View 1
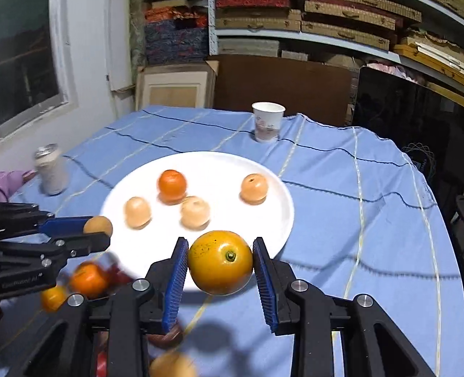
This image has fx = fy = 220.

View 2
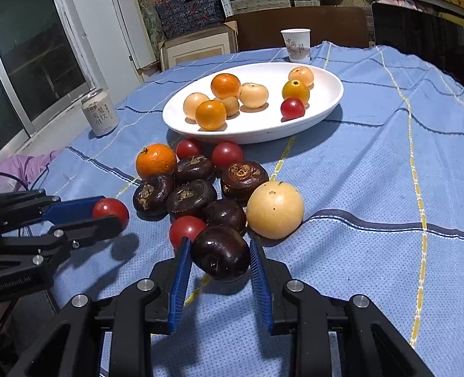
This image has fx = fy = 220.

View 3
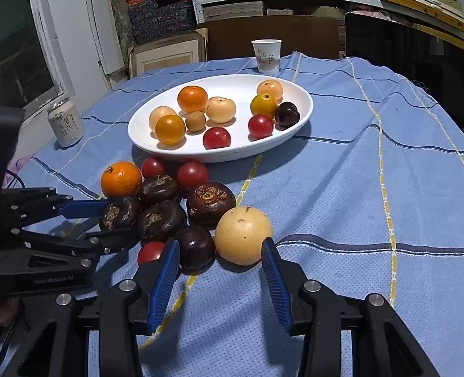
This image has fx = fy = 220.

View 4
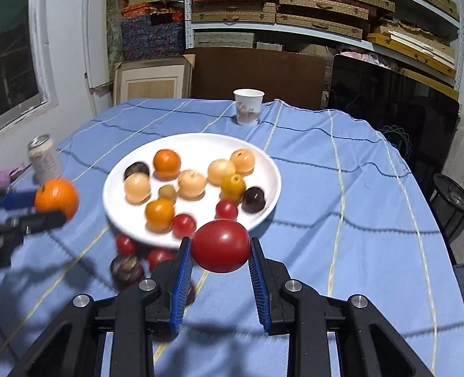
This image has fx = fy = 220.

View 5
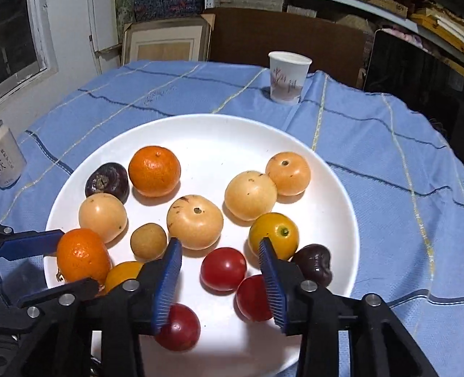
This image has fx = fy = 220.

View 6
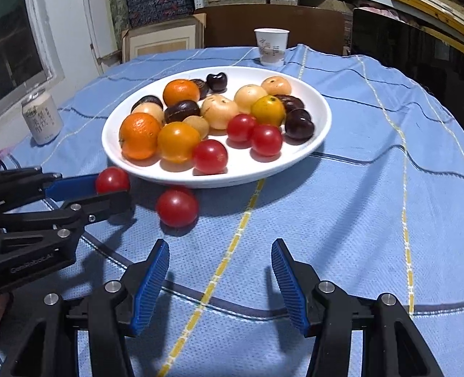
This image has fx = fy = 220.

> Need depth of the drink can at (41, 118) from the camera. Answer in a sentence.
The drink can at (41, 118) appears at a camera distance of 25.6 cm.
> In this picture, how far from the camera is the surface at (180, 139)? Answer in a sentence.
Along the camera's viewing axis, the surface at (180, 139) is 18.2 cm out.
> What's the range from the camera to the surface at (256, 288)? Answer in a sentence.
From where the picture was taken, the surface at (256, 288) is about 13.1 cm away.
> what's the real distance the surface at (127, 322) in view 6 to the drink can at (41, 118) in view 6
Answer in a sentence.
As the crow flies, the surface at (127, 322) in view 6 to the drink can at (41, 118) in view 6 is 37.8 cm.
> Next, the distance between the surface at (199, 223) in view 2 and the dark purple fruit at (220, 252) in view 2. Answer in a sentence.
Going straight from the surface at (199, 223) in view 2 to the dark purple fruit at (220, 252) in view 2 covers 4.9 cm.
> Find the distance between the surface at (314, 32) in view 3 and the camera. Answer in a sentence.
Seen from the camera, the surface at (314, 32) in view 3 lies at a depth of 100.7 cm.
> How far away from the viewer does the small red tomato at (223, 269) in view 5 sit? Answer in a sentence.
Relative to the camera, the small red tomato at (223, 269) in view 5 sits at a depth of 13.4 cm.
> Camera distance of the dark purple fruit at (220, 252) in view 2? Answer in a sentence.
The estimated depth of the dark purple fruit at (220, 252) in view 2 from the camera is 11.1 cm.
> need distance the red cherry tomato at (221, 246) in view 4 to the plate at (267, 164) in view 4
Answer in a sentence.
The estimated distance from the plate at (267, 164) in view 4 to the red cherry tomato at (221, 246) in view 4 is 25.6 cm.
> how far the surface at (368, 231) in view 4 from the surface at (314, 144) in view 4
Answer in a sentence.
The 3D distance between the surface at (368, 231) in view 4 and the surface at (314, 144) in view 4 comes to 25.7 cm.
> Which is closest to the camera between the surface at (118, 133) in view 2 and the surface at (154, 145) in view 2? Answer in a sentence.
Weighing the surface at (118, 133) in view 2 against the surface at (154, 145) in view 2 for camera distance, the nearer is the surface at (154, 145) in view 2.
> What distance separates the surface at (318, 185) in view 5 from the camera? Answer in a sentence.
The depth of the surface at (318, 185) in view 5 is 19.6 cm.
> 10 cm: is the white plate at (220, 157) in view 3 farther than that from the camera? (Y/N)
Y
